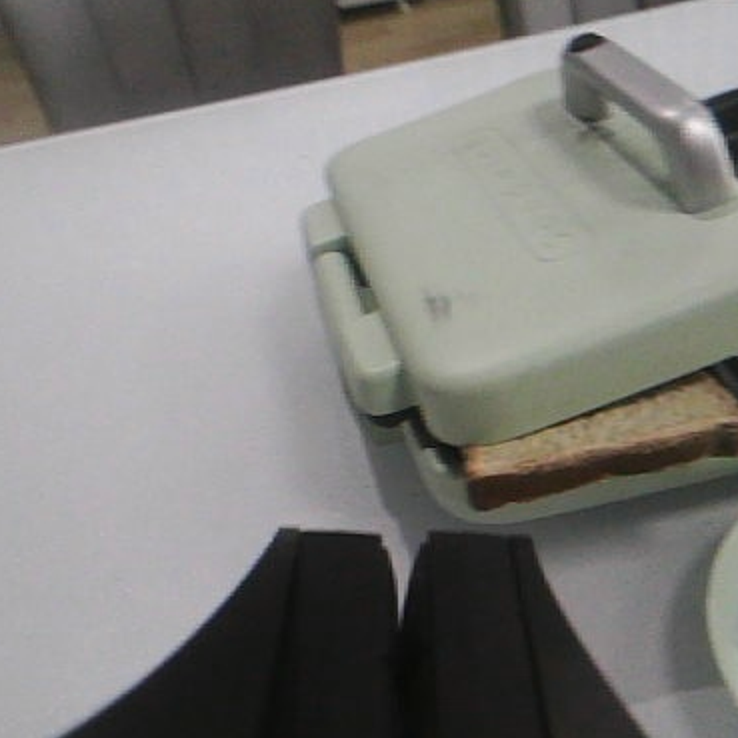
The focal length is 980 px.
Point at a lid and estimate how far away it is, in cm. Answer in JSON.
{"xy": [561, 255], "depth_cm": 40.4}
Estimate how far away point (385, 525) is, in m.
0.452
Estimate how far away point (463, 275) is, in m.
0.413
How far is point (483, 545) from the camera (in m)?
0.112
